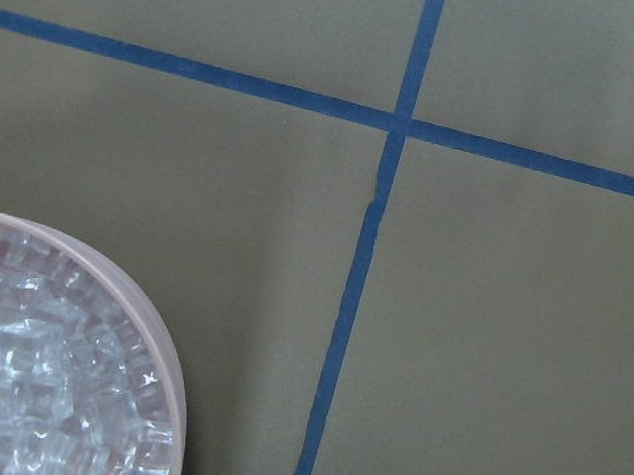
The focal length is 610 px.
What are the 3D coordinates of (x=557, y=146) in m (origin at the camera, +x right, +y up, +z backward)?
(0.130, 0.049, -0.328)

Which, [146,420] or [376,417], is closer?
[146,420]

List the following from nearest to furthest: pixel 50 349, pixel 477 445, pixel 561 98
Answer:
pixel 50 349, pixel 561 98, pixel 477 445

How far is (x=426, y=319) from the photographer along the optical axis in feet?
1.12

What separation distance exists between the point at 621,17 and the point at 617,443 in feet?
0.77

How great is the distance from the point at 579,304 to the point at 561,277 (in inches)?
0.72

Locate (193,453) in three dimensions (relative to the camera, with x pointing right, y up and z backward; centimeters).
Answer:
(-7.1, -12.5, -35.8)

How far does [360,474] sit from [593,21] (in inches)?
11.05

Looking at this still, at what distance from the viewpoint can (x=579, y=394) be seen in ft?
1.12

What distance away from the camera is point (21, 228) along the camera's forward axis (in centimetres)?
25.1

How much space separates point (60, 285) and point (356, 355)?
0.16 meters

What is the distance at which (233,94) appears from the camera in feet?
1.10

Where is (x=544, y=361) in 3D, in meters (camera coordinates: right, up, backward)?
(0.127, -0.069, -0.340)

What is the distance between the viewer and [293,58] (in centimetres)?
33.2

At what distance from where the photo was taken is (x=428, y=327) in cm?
34.3

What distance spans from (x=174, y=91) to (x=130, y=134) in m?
0.03

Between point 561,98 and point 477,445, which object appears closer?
point 561,98

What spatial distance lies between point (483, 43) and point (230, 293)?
195 mm

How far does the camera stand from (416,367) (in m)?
0.34

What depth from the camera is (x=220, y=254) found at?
0.34 meters

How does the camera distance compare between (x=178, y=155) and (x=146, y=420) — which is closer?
(x=146, y=420)

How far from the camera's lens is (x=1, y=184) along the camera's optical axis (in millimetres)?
349

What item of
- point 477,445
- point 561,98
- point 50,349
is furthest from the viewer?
point 477,445
